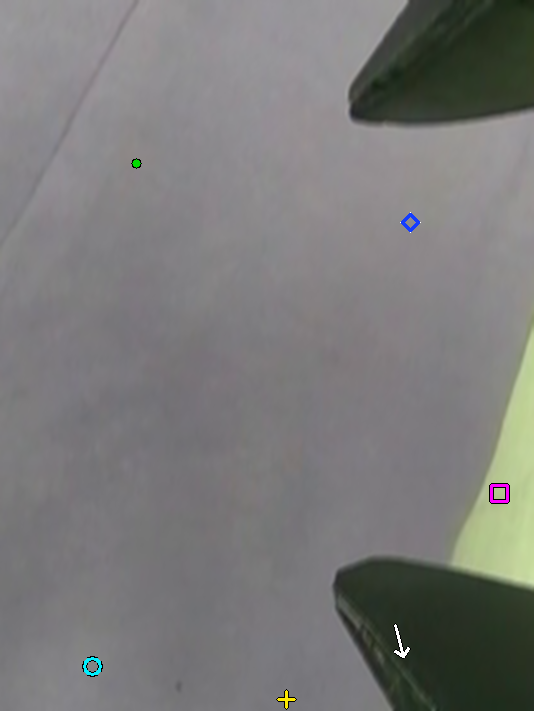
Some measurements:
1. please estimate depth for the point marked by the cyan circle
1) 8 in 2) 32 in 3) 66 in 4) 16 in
1) 8 in
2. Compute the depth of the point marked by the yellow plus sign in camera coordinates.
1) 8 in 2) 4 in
1) 8 in
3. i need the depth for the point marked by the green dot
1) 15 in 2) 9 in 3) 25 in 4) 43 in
2) 9 in
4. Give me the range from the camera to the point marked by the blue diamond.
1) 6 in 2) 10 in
2) 10 in
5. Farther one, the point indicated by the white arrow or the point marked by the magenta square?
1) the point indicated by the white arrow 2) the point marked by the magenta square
2) the point marked by the magenta square
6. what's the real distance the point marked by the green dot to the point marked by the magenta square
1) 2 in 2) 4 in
2) 4 in
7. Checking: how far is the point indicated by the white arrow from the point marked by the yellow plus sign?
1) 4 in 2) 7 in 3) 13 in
1) 4 in
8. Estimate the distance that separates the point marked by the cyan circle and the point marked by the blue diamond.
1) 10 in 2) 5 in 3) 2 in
2) 5 in
